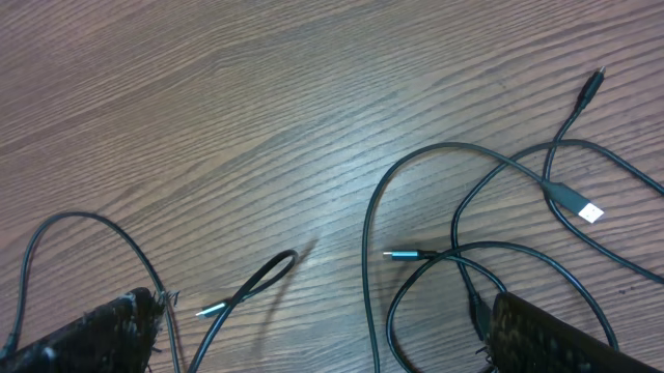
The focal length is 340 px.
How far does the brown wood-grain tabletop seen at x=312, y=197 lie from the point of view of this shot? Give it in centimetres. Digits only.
30.1
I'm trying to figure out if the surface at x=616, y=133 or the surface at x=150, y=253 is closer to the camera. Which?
surface at x=616, y=133
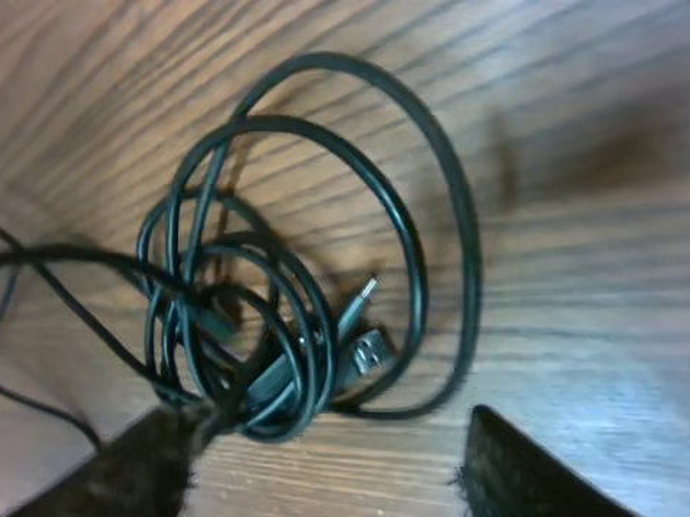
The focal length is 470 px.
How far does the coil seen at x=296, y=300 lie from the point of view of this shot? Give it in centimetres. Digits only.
16.5
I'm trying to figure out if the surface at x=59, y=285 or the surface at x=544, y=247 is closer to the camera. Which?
surface at x=544, y=247
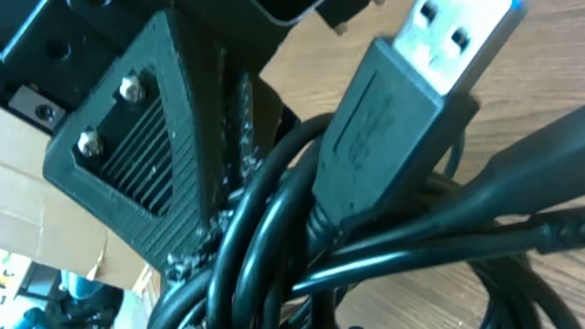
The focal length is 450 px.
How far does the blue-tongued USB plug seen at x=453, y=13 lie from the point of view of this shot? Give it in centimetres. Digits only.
6.5
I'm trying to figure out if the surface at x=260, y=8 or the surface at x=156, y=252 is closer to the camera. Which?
surface at x=156, y=252
